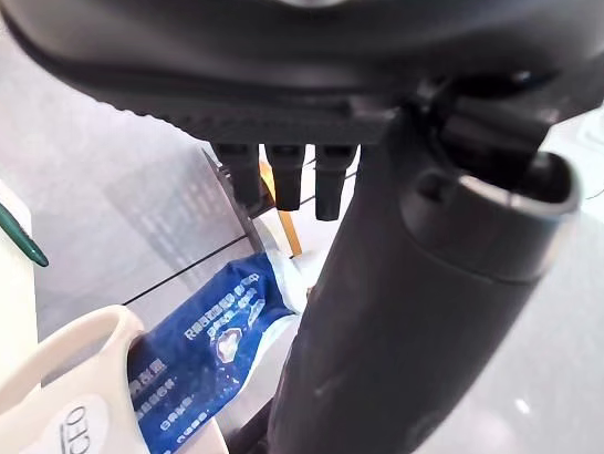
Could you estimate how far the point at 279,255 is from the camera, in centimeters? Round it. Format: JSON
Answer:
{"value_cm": 16}
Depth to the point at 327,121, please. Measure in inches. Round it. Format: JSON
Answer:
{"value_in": 2}
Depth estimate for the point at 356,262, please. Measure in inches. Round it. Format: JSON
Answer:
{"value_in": 3}
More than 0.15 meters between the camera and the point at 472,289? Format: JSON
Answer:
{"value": false}
